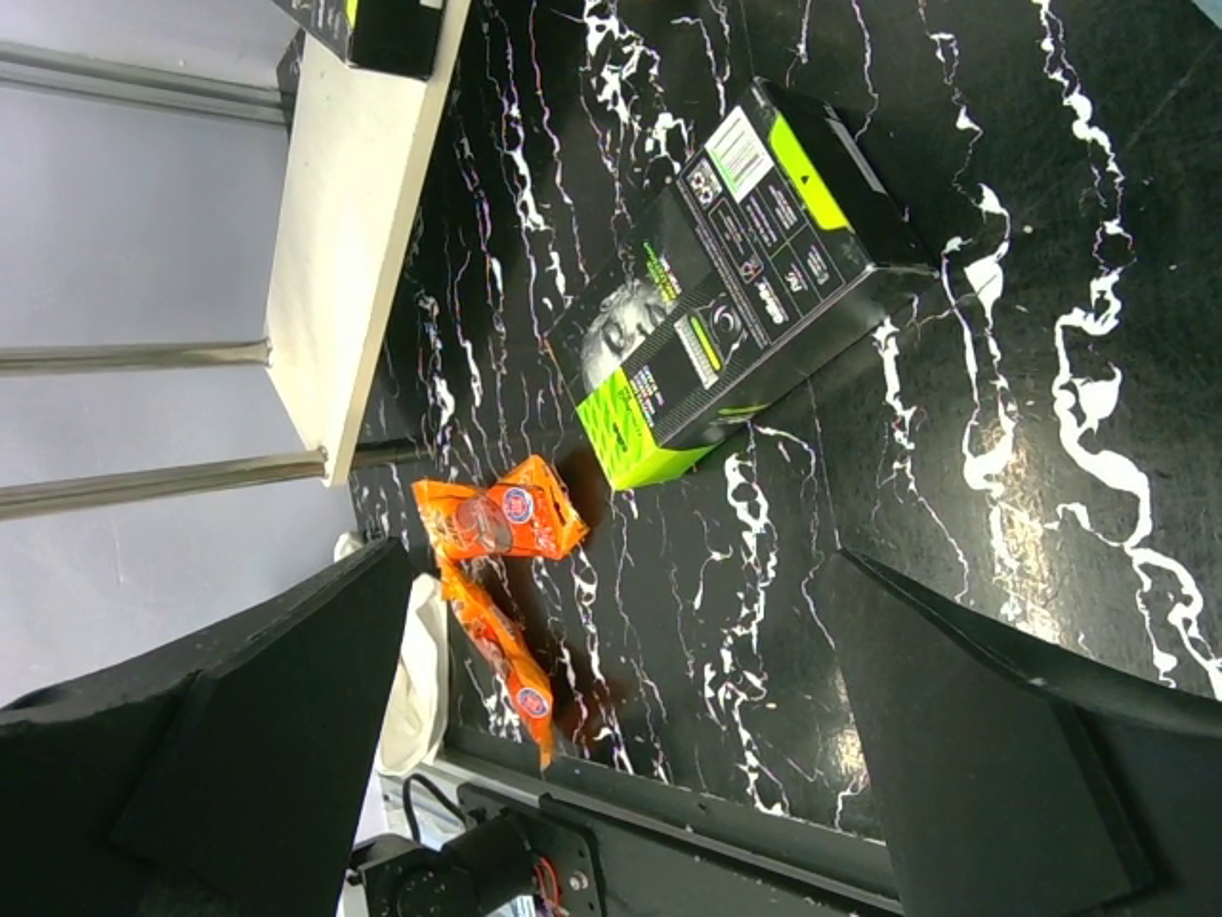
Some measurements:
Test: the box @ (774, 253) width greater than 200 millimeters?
nope

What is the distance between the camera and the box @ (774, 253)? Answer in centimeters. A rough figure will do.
30 centimeters

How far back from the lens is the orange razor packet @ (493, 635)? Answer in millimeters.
574 millimeters

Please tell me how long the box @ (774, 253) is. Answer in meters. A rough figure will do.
0.18 meters

